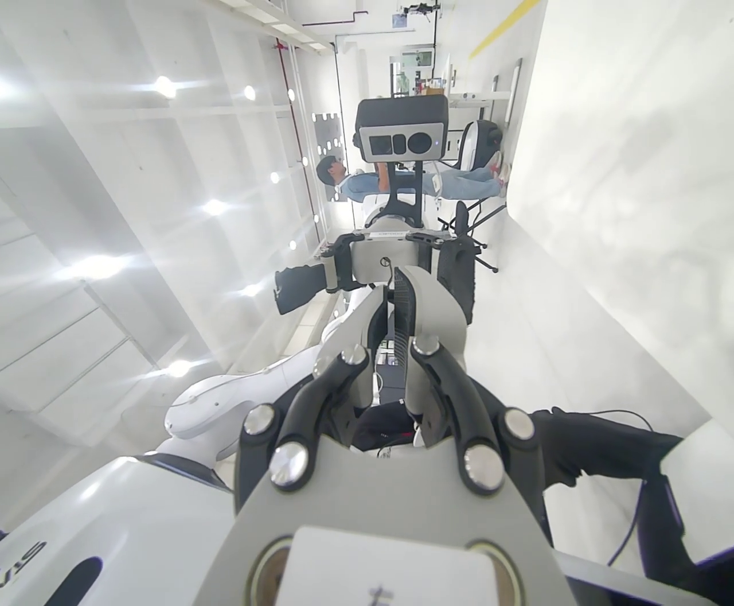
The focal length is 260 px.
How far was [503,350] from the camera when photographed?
7.191 ft

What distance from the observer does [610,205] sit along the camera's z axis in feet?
0.722

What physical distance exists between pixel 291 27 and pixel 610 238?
22.979ft

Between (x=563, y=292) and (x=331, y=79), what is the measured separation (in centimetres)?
644.7

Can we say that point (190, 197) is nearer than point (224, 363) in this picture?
Yes

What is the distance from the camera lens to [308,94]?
5747 millimetres

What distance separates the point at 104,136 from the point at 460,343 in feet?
15.142

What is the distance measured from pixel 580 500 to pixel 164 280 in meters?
4.607

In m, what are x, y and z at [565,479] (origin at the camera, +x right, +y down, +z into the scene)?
(0.433, 0.482, 0.629)

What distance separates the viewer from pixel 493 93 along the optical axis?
226.1 centimetres

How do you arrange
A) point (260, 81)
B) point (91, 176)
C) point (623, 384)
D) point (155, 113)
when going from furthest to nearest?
point (260, 81) > point (155, 113) > point (91, 176) > point (623, 384)

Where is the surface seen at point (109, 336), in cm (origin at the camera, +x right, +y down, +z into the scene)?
(-341.6, 64.9, 312.7)

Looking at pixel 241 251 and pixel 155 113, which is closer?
pixel 155 113

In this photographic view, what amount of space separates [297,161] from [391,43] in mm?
2992

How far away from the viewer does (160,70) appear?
3415 millimetres

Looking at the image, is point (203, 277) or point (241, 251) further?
point (241, 251)

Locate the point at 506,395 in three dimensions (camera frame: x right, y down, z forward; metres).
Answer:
(0.945, 0.902, 2.058)

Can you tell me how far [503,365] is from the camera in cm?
216.6

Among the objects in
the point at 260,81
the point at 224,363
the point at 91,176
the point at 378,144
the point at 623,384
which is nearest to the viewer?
the point at 378,144

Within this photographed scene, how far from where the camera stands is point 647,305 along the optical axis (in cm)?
18.4

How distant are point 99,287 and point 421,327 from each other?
14.648 ft

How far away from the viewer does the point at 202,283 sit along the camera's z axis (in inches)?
152.99

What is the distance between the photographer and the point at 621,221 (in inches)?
8.19
